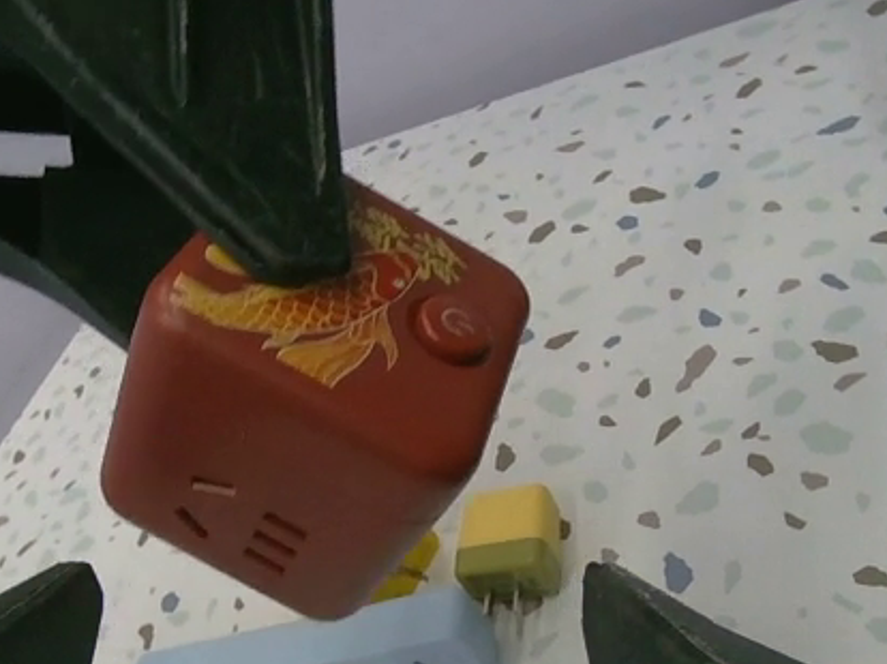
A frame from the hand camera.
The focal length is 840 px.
Query: Someone wants to drag the red cube seen at column 296, row 433 to the small yellow cube seen at column 510, row 525. Do they drag it right or left in the picture? Answer in JSON.
Result: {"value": "right"}
Query: What is the depth of the red cube seen at column 296, row 433 relative to the small yellow cube seen at column 510, row 525, as seen from the camera: closer or farther? Answer in JSON.
Result: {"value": "closer"}
Query: Would the robot find the small yellow cube seen at column 510, row 525 narrow enough for its fingers, which open to 6.5 cm? Answer in JSON.
Result: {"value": true}
